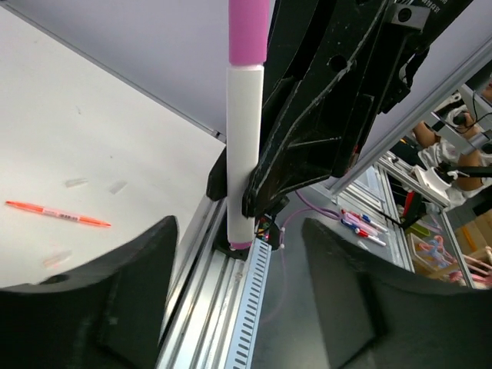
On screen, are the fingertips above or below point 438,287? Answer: above
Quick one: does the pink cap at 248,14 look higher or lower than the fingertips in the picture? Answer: higher
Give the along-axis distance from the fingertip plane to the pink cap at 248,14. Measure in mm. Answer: 13 mm
